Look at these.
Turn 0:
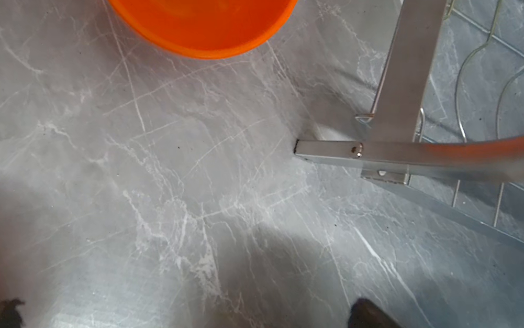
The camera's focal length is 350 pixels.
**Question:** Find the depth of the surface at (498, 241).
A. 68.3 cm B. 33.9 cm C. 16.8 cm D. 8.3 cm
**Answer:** B

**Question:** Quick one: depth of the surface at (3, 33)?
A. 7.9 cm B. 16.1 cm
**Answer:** B

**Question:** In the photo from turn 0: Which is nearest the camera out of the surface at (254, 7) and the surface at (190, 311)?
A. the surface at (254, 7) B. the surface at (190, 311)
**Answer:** A

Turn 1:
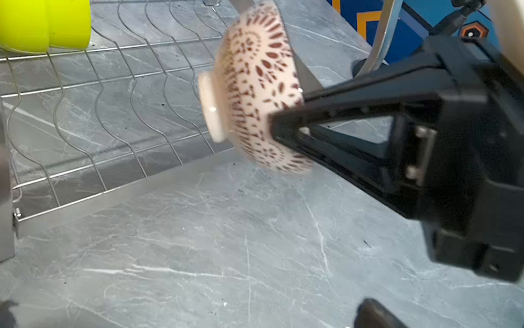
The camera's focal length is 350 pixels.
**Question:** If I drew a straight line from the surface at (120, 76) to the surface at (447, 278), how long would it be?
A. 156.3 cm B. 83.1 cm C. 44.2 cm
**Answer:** C

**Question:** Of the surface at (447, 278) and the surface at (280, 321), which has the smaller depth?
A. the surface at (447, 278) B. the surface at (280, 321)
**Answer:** B

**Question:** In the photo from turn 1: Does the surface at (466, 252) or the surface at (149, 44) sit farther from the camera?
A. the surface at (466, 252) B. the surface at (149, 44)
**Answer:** B

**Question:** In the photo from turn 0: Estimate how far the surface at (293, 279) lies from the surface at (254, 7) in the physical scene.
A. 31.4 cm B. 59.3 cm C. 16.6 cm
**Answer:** C

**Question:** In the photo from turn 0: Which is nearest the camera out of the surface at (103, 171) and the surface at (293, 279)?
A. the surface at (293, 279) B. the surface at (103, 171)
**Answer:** B

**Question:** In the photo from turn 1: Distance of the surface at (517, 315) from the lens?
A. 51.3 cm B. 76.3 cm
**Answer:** A

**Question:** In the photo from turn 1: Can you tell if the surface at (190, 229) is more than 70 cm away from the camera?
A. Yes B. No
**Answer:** B

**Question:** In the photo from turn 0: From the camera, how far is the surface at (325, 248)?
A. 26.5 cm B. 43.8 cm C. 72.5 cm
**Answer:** A

